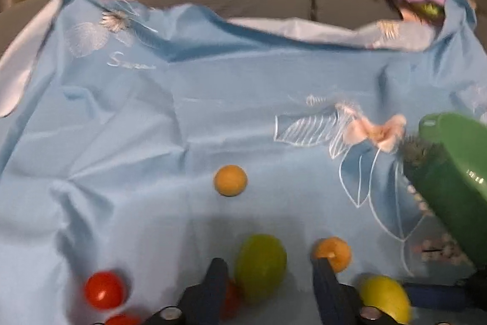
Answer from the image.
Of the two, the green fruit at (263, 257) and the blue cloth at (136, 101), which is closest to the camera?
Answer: green fruit
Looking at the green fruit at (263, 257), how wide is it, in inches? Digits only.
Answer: 1.2
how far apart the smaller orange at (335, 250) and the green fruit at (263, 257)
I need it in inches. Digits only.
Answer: 2.0
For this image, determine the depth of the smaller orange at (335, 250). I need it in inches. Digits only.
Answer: 6.8
